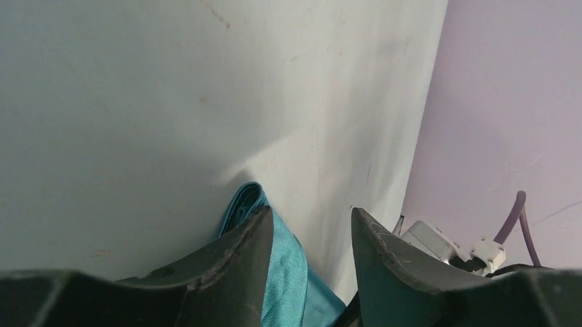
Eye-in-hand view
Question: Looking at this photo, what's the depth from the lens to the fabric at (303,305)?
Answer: The distance from the camera to the fabric at (303,305) is 0.199m.

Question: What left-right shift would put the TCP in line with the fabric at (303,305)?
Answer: The left/right displacement of the fabric at (303,305) relative to the tool tip is 0.003m to the left.

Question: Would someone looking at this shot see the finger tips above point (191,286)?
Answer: Yes.

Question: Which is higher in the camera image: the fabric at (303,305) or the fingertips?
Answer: In the camera image, the fingertips appear higher than the fabric at (303,305).

